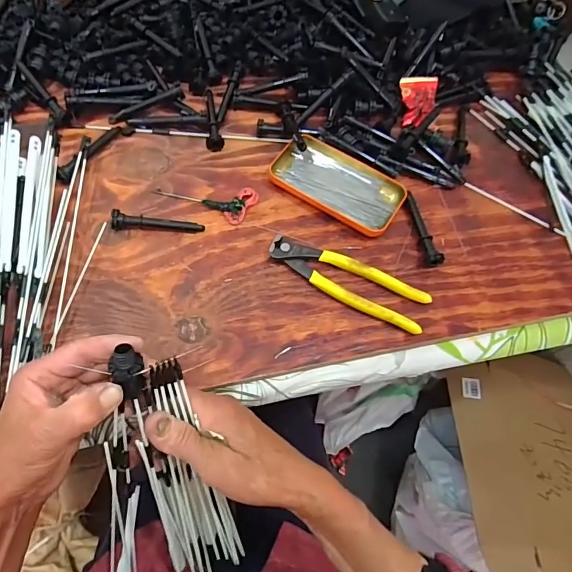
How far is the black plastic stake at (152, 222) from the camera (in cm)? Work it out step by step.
Edge pixels: (110, 221), (203, 225)
Physical span ≈ 9.6 cm
Apparent span = √((203 - 110)² + (225 - 221)²) = 93 px
Focal length ≈ 430 px
Depth = focal length × physical span / apparent span = 430 × 9.6 / 93 = 44.4 cm
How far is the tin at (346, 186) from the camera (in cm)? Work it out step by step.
Edge pixels: (279, 152), (394, 216)
Physical span ≈ 14.7 cm
Apparent span = √((394 - 279)² + (216 - 152)²) = 132 px
Depth = focal length × physical span / apparent span = 430 × 14.7 / 132 = 47.9 cm
